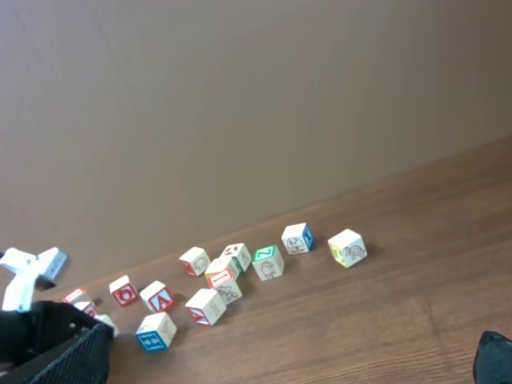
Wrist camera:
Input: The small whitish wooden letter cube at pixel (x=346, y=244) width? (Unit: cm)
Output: 3.8
